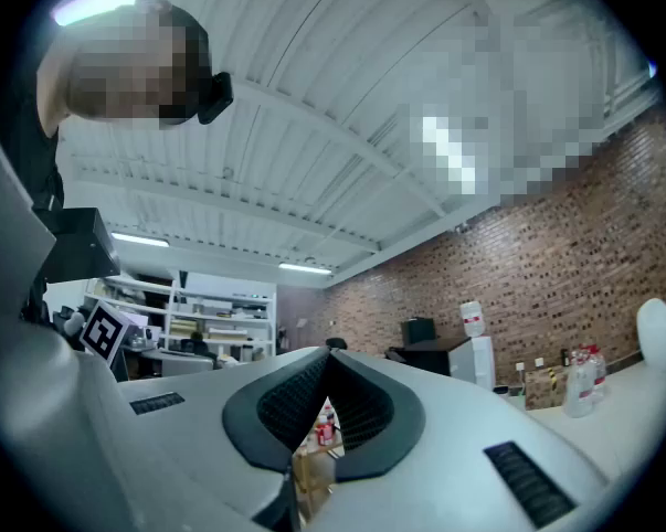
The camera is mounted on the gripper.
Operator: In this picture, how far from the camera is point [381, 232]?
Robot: 4.47 m.
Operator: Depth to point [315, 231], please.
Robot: 3.97 m.
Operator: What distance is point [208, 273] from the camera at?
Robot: 4.80 m.
